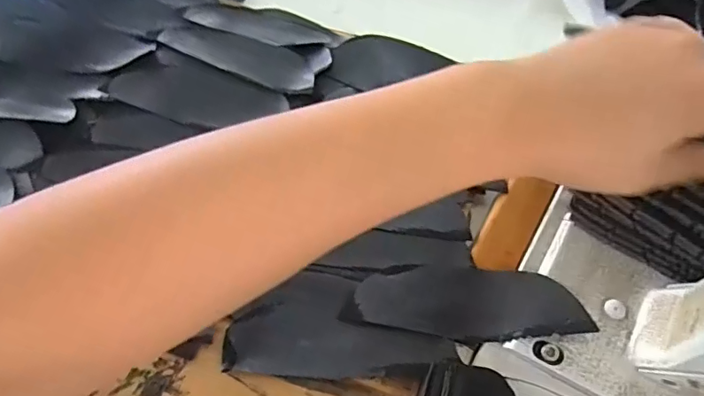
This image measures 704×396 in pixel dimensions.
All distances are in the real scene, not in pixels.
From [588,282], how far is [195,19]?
1.235ft

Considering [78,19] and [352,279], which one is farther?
[78,19]

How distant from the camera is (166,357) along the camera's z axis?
0.288 m

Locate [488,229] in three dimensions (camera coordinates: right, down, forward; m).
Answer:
(0.090, 0.021, 0.334)

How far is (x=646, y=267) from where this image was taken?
301 millimetres

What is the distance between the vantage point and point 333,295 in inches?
12.20

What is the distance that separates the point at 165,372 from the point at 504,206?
232 millimetres

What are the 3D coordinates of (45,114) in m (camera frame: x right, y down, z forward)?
(-0.208, -0.056, 0.366)

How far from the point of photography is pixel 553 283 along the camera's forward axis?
0.996 ft

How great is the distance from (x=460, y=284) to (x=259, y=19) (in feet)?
0.989

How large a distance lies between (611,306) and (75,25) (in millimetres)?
453

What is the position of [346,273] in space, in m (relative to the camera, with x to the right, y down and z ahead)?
(-0.003, 0.047, 0.316)

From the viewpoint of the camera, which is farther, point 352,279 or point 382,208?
point 352,279

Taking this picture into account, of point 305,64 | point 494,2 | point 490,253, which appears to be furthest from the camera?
point 494,2

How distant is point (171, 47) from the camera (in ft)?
1.392

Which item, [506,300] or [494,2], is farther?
[494,2]

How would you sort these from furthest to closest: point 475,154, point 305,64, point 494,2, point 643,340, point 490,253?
point 494,2 → point 305,64 → point 490,253 → point 643,340 → point 475,154

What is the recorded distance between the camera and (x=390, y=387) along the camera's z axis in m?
0.281

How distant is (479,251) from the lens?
32.6 centimetres

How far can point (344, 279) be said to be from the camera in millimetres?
314

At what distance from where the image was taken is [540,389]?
27.9 centimetres

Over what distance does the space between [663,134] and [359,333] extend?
7.31 inches
